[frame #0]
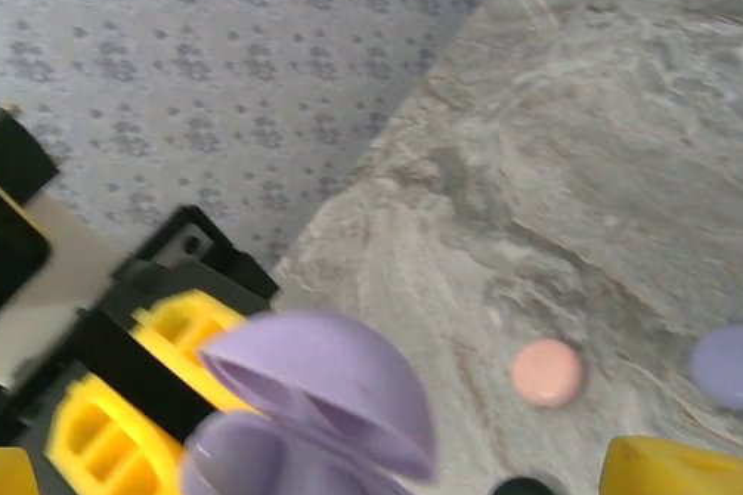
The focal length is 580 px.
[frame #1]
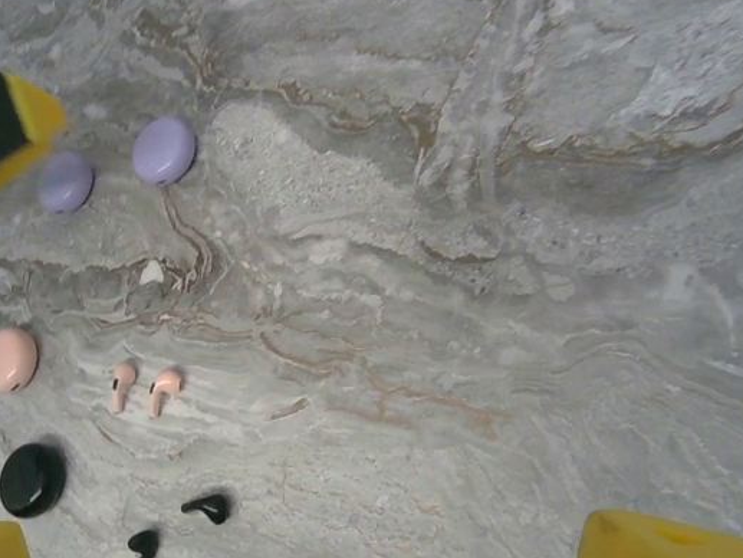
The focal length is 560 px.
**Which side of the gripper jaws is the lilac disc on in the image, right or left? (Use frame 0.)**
right

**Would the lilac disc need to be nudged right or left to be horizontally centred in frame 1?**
right

